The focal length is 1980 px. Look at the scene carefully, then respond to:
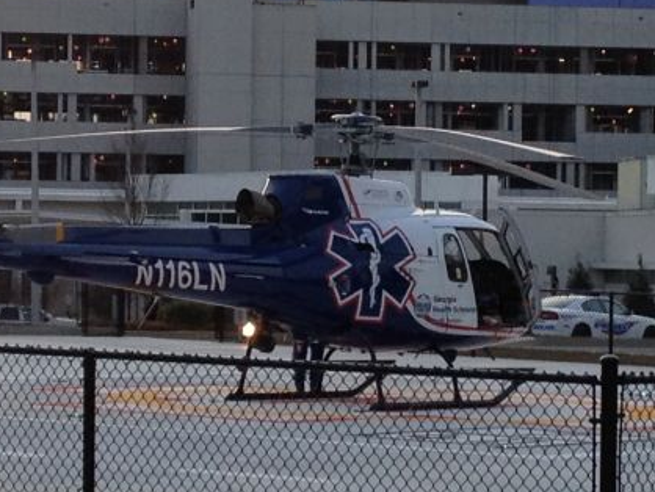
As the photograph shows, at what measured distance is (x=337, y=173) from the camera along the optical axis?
25452 millimetres

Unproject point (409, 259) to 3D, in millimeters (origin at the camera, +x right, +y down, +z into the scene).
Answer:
(1046, 170, 25235)

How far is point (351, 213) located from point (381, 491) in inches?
406

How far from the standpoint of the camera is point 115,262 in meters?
24.3

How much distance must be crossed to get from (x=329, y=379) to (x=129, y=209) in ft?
142

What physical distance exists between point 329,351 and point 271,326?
7.36 ft

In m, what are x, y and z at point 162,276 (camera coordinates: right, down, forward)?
(-2.04, 0.38, 24.43)

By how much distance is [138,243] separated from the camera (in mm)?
24535

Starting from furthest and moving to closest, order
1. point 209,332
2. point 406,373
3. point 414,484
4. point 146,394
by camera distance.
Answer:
point 209,332 > point 146,394 > point 414,484 > point 406,373

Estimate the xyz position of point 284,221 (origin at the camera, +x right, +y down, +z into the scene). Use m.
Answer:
(-0.54, -0.31, 24.99)

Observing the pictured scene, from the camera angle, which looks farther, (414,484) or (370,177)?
(370,177)

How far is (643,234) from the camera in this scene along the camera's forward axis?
226ft

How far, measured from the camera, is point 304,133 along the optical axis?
25.6 meters

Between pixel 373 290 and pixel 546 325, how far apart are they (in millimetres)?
26718

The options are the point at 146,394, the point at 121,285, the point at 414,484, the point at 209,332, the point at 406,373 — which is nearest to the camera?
the point at 406,373

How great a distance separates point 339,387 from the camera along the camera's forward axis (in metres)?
26.5

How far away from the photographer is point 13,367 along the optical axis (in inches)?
1092

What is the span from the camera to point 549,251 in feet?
234

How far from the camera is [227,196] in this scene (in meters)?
73.2

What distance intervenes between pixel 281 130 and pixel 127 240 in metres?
2.34

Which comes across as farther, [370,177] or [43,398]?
[370,177]

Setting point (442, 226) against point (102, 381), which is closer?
point (102, 381)

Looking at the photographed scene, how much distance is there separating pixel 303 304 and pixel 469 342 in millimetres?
2513
